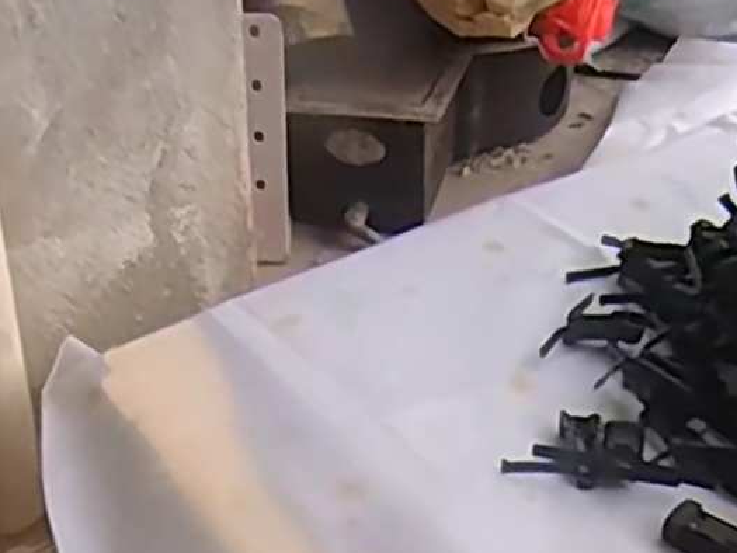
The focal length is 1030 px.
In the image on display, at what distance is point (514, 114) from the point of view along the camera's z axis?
959 millimetres

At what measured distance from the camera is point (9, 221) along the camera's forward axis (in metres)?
0.635

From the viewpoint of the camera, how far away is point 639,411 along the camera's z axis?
22.59 inches

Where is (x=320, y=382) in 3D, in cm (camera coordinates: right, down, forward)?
(-2.7, 5.9, 57.8)

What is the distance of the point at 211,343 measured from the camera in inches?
24.68

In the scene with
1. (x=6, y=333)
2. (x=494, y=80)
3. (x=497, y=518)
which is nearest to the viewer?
(x=497, y=518)

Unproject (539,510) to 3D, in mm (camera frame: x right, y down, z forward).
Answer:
(81, 112, 501)

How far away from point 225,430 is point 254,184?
10.33 inches

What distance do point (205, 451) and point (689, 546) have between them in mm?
236

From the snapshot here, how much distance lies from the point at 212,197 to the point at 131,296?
91 mm

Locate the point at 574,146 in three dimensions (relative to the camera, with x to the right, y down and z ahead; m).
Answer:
(0.195, -0.123, 0.991)

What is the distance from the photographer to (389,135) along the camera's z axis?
79.6 centimetres

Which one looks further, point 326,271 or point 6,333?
point 326,271

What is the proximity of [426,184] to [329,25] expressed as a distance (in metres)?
0.149

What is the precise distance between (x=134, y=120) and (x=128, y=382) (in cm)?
17.0

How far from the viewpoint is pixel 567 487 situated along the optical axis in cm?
51.7

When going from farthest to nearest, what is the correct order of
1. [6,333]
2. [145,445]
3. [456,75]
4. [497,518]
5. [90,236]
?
[456,75] → [90,236] → [6,333] → [145,445] → [497,518]

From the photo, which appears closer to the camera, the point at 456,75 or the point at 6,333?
the point at 6,333

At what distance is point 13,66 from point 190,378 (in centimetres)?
21.1

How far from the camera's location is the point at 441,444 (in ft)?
1.758

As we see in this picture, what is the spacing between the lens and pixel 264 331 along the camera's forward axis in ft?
2.077

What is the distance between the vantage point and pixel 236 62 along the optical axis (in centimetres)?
67.0

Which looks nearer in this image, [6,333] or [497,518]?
[497,518]
